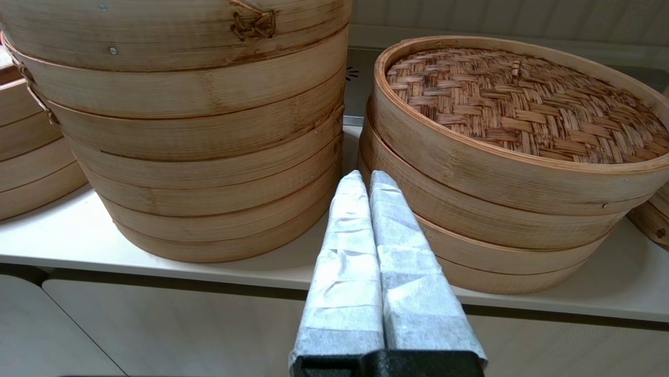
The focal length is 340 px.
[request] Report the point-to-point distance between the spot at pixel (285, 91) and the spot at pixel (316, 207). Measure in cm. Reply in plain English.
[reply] The segment joining the spot at pixel (285, 91) and the spot at pixel (316, 207) has a length of 14.0 cm.
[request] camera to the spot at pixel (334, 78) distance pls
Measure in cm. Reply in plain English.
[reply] The camera's distance to the spot at pixel (334, 78) comes out to 25.4 cm.
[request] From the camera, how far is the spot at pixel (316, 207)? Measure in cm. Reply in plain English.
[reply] The range from the camera to the spot at pixel (316, 207) is 33.4 cm.
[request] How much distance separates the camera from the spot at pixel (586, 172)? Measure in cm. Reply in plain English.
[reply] The estimated depth of the spot at pixel (586, 172) from the camera is 20.4 cm.
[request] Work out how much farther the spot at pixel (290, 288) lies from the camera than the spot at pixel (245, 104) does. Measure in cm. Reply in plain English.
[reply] Relative to the camera, the spot at pixel (290, 288) is deeper than the spot at pixel (245, 104) by 11.7 cm.
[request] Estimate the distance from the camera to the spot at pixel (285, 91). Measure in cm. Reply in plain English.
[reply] The distance from the camera to the spot at pixel (285, 91) is 22.2 cm.
